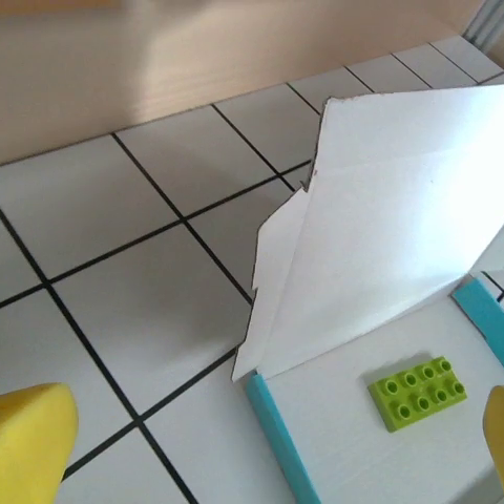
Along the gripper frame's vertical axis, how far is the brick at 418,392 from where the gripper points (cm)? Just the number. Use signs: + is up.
-13.2
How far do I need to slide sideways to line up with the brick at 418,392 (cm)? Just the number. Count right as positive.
9.3
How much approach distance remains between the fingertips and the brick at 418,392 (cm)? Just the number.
13.7
